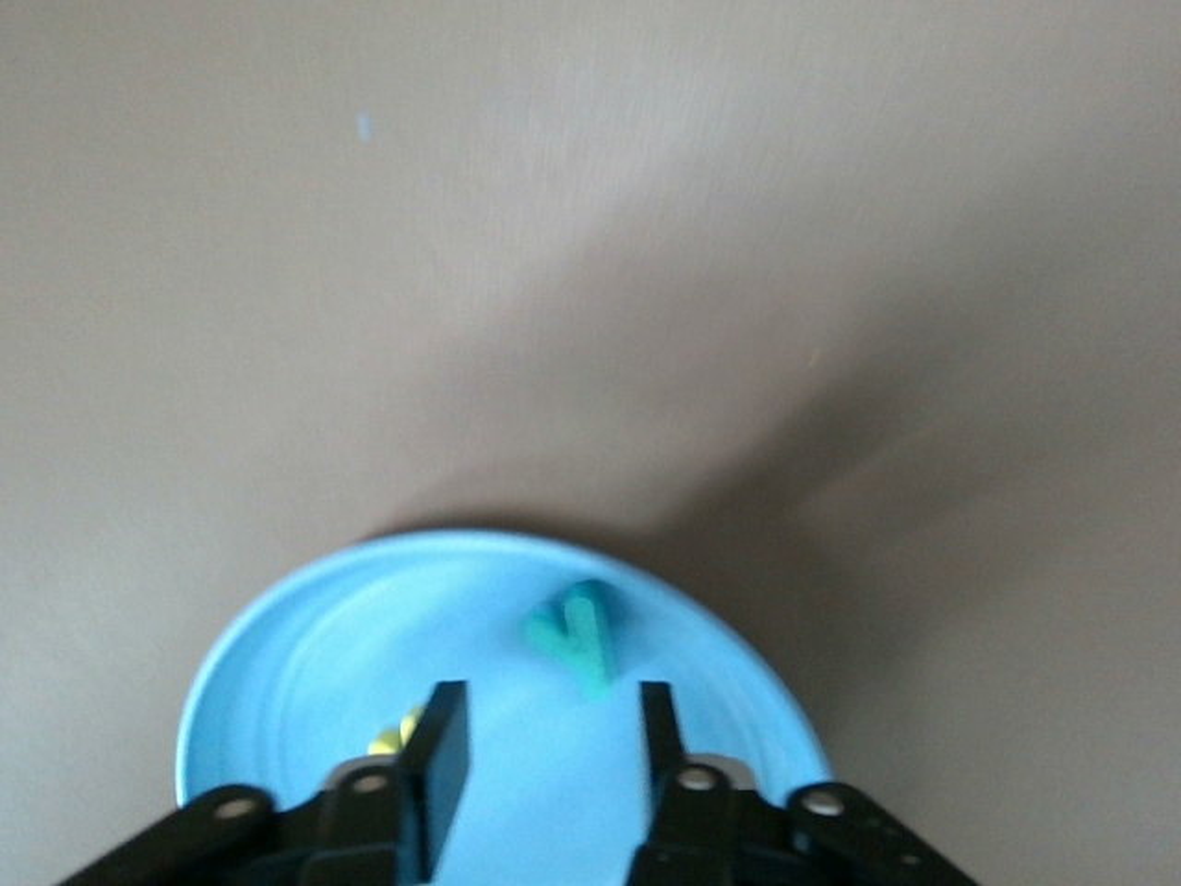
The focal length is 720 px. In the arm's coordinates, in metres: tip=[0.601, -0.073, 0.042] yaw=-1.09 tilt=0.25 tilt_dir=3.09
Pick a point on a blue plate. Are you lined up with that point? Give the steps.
Blue plate: at (345, 645)
Going straight down, the gripper lands at: (576, 633)
Offset right in the image ~ -0.071 m
Offset up in the image ~ -0.010 m
Image right, in the arm's axes = (cos(yaw), sin(yaw)) = (cos(-1.09), sin(-1.09)) = (0.462, -0.887)
Image up, in the arm's axes = (-sin(yaw), cos(yaw)) = (0.887, 0.462)
Move = offset right * image right + offset up * image up = -0.071 * (0.462, -0.887) + (-0.010) * (0.887, 0.462) = (-0.042, 0.058) m
Goal = tip + move = (0.601, -0.073) + (-0.042, 0.058) = (0.559, -0.015) m
Distance to move = sqrt((-0.042)**2 + 0.058**2) = 0.072 m
Lined up (within 0.02 m)? 0.072 >= 0.02, so no
